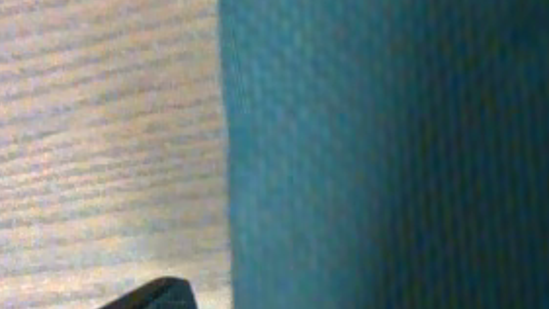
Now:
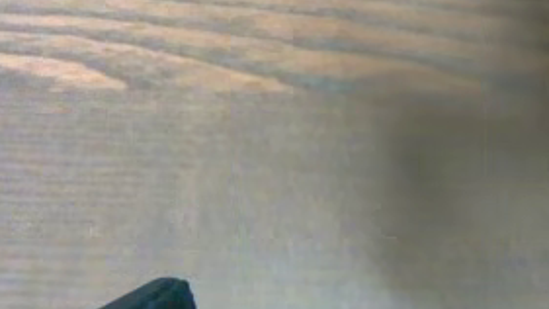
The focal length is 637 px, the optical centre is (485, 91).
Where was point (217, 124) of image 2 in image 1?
out of view
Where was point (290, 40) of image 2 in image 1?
out of view
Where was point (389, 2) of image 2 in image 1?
out of view
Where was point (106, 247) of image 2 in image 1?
out of view
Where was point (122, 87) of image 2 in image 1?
out of view
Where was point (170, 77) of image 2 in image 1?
out of view
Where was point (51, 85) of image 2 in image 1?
out of view
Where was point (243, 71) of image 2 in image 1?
out of view
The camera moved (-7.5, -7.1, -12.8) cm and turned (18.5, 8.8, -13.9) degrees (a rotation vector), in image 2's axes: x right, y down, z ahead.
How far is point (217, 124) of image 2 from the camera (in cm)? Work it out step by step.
Same point in image 1: out of view, so can't triangulate
Depth ≈ 27.3 cm
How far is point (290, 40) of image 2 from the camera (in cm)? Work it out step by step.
Same point in image 1: out of view, so can't triangulate
Depth ≈ 28.9 cm
